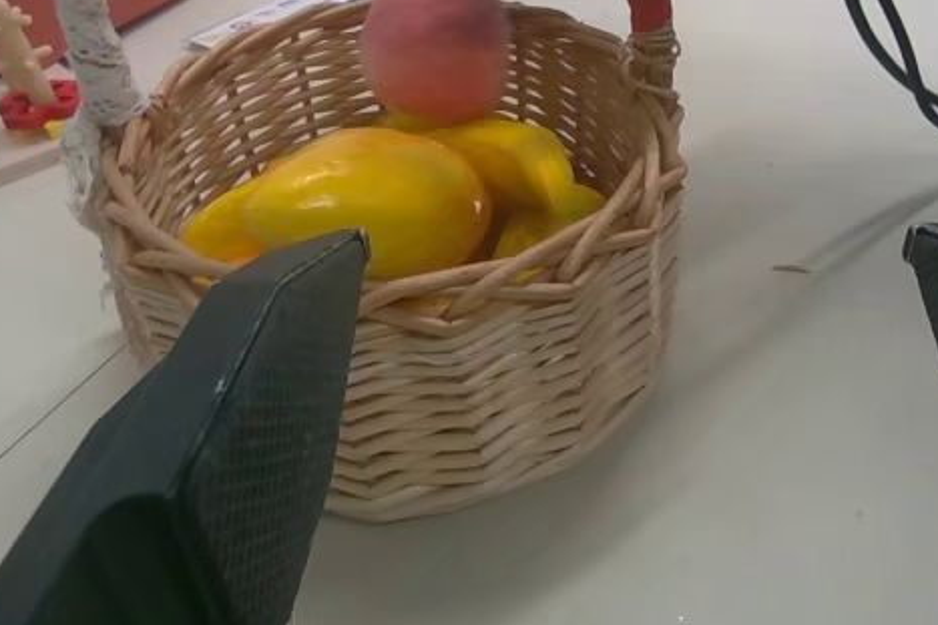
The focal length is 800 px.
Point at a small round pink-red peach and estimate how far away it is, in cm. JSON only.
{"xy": [434, 37], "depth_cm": 29.7}
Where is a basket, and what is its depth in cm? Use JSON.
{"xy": [497, 368], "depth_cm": 21.2}
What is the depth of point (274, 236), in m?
0.217
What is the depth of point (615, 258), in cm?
21.8
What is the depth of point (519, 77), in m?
0.354
